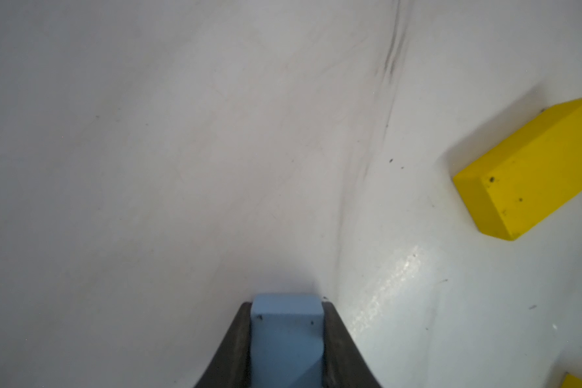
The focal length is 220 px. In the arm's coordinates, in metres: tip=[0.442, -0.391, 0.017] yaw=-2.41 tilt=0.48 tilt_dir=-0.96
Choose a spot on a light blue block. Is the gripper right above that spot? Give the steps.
Light blue block: at (286, 337)
Where the gripper would land: (287, 316)
Offset right in the picture: about -0.001 m
Offset up in the picture: about 0.000 m
Picture right, in the arm's axes = (cos(yaw), sin(yaw)) = (cos(-2.41), sin(-2.41)) = (-0.744, -0.668)
Picture up, in the arm's axes = (-sin(yaw), cos(yaw)) = (0.668, -0.744)
Move = offset right * picture right + offset up * picture up = -0.001 * (-0.744, -0.668) + 0.000 * (0.668, -0.744) = (0.001, 0.001) m
Target = tip + move = (0.442, -0.391) + (0.001, 0.001) = (0.443, -0.390) m
Length of the move = sqrt(0.001^2 + 0.001^2) = 0.001 m
Lined up (within 0.02 m)? 0.001 < 0.02, so yes
